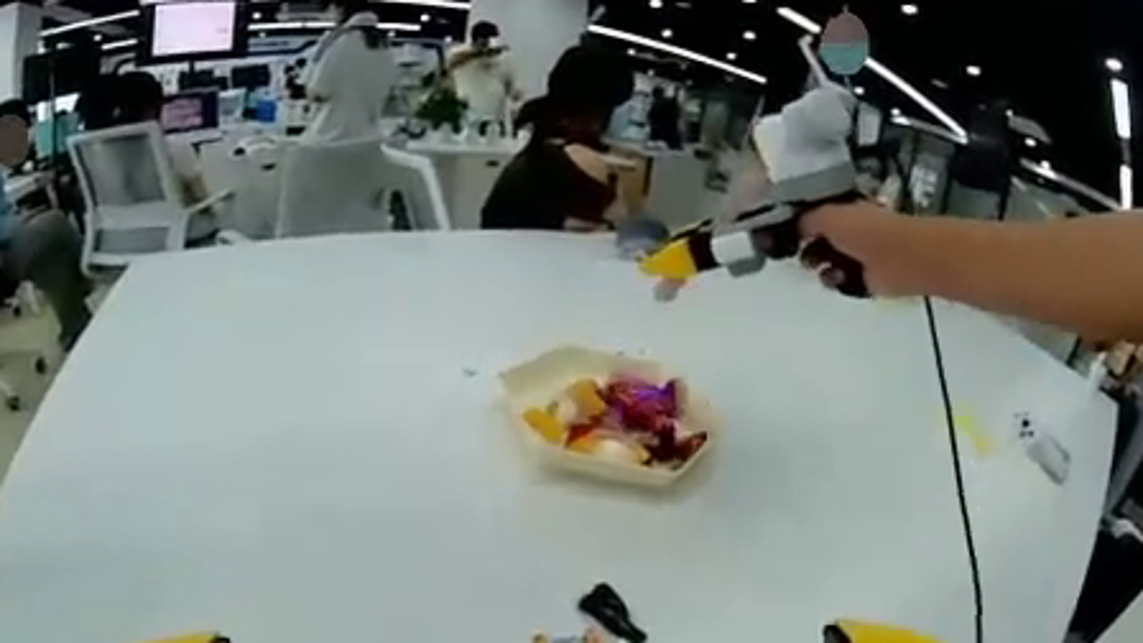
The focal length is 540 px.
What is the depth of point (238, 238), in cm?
152.9
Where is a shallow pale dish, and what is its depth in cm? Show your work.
Location: (534, 384)
Endpoints: (507, 395), (721, 440)
Size in the image = sqrt((721 - 507)**2 + (440 - 395)**2) = 219 px
Actual size ~ 21.0 cm
Depth = focal length * actual size / size in the image = 540 * 21.0 / 219 = 51.8 cm
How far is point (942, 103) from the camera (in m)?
3.714
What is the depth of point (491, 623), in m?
0.309
